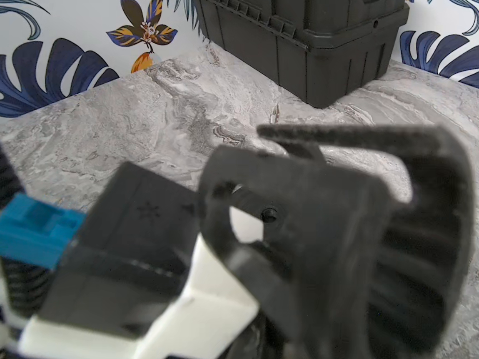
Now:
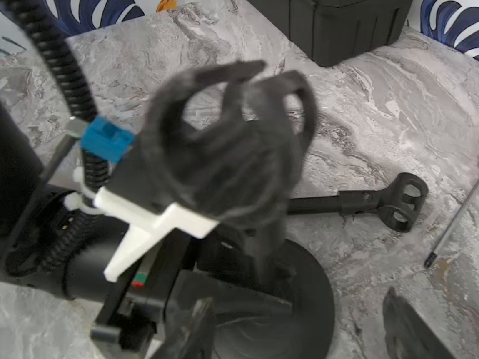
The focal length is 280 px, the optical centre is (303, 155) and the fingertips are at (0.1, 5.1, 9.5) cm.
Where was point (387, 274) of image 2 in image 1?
[451, 339]
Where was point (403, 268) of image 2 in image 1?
[466, 328]
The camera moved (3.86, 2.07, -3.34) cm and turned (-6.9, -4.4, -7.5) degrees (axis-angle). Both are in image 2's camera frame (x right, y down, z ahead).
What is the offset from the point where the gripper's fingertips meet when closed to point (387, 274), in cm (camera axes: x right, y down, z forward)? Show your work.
In image 1: (451, 339)
Lens distortion: small
Without the rotation = (451, 339) rotated by (6.9, 4.4, 7.5) degrees = (445, 318)
Disparity in x = 445 − 387 = 58 px
Pixels from centre = 445 − 303 = 142 px
Depth = (focal length × move right − pixels from centre × move ahead) ÷ disparity = (280 × 3.86 − 142 × (-3.34)) ÷ 58 = (1080.8 − (-474.28)) ÷ 58 = 1555.08 ÷ 58 = 26.8 cm
Right of the camera ≈ 8.1 cm
Down from the camera ≈ 10.6 cm
Offset = (right, down, depth) − fingertips = (8.1, 10.6, 26.8) − (0.1, 5.1, 9.5) = (8.0, 5.5, 17.3) cm
Would the fingertips close on that exact spot? no
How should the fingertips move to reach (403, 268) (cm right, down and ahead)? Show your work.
In image 1: (466, 328)
Lens distortion: small
Without the rotation = (466, 328) rotated by (6.9, 4.4, 7.5) degrees = (462, 311)
Disparity in x = 462 − 403 = 59 px
Pixels from centre = 462 − 303 = 159 px
Depth = (focal length × move right − pixels from centre × move ahead) ÷ disparity = (280 × 3.86 − 159 × (-3.34)) ÷ 59 = (1080.8 − (-531.06)) ÷ 59 = 1611.86 ÷ 59 = 27.3 cm
Right of the camera ≈ 9.8 cm
Down from the camera ≈ 10.3 cm
Offset = (right, down, depth) − fingertips = (9.8, 10.3, 27.3) − (0.1, 5.1, 9.5) = (9.7, 5.2, 17.8) cm
Would the fingertips close on that exact spot? no
